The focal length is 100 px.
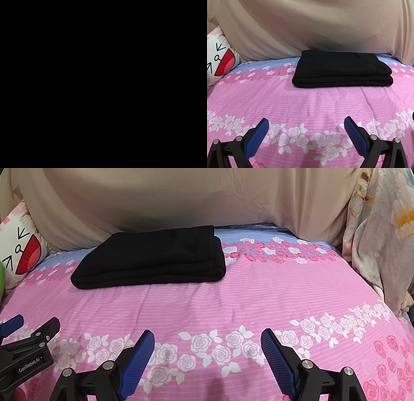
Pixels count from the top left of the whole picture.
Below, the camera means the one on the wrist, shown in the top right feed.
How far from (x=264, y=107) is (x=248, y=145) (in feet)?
0.538

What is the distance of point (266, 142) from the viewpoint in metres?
0.132

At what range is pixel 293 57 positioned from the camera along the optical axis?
487 millimetres

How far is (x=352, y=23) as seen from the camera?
0.297m

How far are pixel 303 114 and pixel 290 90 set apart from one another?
92 millimetres

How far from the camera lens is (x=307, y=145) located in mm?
130

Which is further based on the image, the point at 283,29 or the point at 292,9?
the point at 283,29

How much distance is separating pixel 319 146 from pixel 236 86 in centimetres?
37.2

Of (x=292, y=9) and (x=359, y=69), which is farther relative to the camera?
(x=292, y=9)

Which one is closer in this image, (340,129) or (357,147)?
(357,147)

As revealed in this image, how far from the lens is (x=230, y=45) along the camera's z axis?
16.97 inches

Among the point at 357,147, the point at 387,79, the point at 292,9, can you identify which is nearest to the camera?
the point at 357,147

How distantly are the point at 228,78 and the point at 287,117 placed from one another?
455 mm

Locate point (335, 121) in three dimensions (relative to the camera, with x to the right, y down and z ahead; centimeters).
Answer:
(4.8, 6.9, 16.7)

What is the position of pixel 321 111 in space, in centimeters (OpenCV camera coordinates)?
(2.3, 5.6, 19.0)

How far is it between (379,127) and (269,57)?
562 millimetres

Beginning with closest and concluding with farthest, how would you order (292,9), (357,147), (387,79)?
(357,147) < (387,79) < (292,9)

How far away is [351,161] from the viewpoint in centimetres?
9.8

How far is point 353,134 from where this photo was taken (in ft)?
0.276

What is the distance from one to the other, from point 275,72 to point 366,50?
0.447m

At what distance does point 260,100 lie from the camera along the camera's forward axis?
22.8cm

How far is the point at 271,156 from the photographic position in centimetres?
11.1

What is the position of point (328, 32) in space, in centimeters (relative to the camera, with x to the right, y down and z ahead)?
(7.5, -20.7, 34.3)
